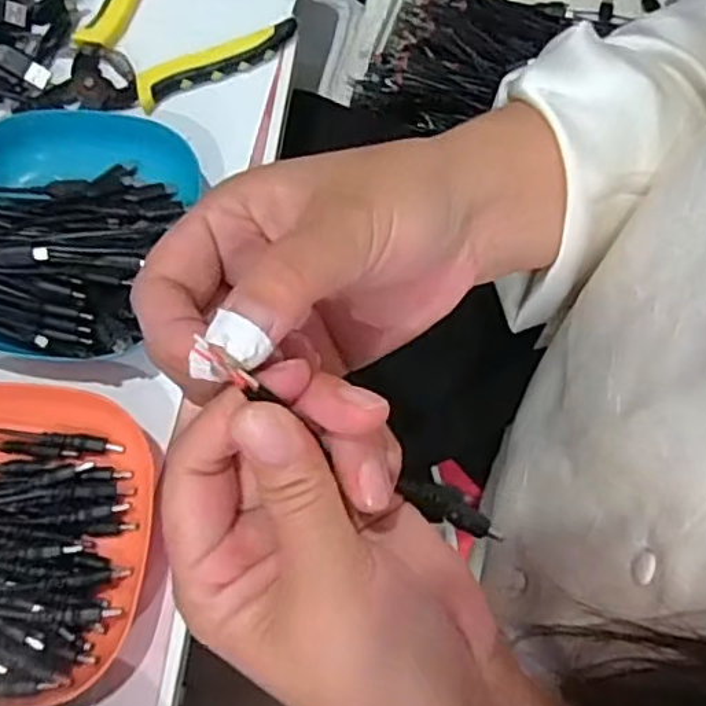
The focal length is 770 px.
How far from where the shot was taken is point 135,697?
36.4cm

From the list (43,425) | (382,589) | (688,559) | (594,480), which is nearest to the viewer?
(382,589)

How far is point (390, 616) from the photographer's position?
0.697ft

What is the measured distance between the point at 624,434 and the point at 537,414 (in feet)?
0.188

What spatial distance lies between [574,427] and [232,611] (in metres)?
0.154

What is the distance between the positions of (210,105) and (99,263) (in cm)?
13.2

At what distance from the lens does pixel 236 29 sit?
45.5cm

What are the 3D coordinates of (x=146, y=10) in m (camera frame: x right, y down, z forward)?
(-0.126, -0.208, 0.450)

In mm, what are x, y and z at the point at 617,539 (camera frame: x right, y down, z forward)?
(90, 63, 269)

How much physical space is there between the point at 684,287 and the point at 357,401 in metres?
0.126

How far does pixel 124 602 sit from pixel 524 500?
0.186m

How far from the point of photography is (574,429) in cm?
30.5

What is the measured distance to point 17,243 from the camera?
1.224 feet

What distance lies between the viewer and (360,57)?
2.337 ft

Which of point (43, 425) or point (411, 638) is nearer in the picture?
point (411, 638)

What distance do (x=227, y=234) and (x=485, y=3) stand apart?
1.932ft

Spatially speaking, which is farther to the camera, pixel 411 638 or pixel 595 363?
pixel 595 363

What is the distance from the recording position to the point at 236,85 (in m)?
0.446

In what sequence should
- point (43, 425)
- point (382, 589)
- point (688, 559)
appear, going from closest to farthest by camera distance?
point (382, 589)
point (688, 559)
point (43, 425)

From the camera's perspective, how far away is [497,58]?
68.0 cm

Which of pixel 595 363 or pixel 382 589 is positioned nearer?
pixel 382 589

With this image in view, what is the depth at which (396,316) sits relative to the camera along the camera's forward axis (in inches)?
10.42

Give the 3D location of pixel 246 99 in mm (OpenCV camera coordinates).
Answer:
(-64, -151, 447)
